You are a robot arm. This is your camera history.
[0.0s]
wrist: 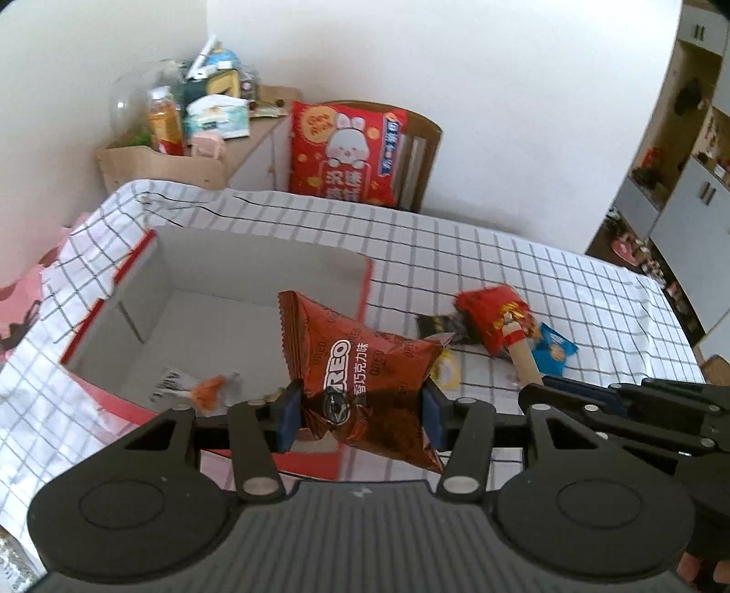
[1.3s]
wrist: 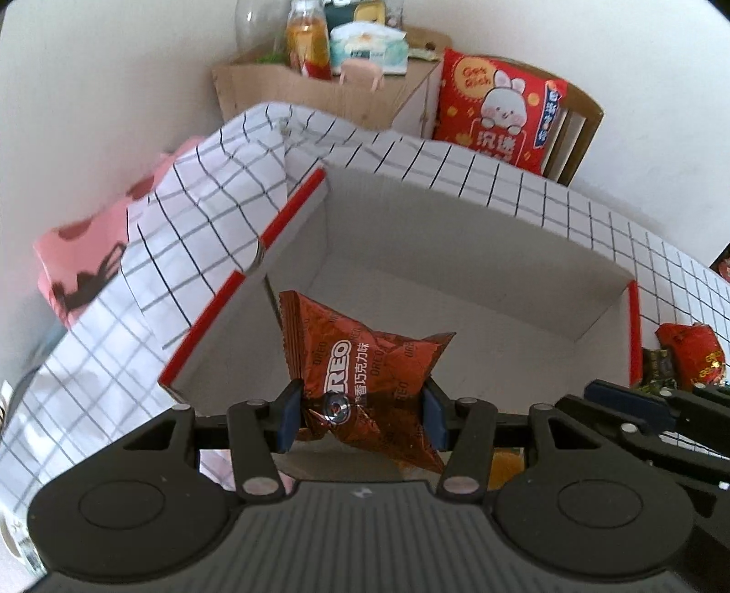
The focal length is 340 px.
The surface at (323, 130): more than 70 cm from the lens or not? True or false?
False.
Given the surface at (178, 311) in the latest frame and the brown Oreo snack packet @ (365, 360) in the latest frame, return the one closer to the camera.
brown Oreo snack packet @ (365, 360) in the latest frame
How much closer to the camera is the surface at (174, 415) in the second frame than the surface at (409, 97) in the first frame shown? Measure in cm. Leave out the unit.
87.6
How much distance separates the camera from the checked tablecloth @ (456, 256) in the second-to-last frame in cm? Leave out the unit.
54.1
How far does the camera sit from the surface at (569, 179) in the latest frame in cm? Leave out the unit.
87.0
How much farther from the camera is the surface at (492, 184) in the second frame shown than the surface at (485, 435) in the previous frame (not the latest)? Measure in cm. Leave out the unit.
34.3
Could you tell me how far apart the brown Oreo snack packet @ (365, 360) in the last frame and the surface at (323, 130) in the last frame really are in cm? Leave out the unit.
45.4
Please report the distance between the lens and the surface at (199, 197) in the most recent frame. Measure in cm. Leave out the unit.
36.8
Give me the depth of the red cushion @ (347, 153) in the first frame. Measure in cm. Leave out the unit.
97.0
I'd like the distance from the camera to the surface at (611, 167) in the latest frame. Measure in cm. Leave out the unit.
83.7
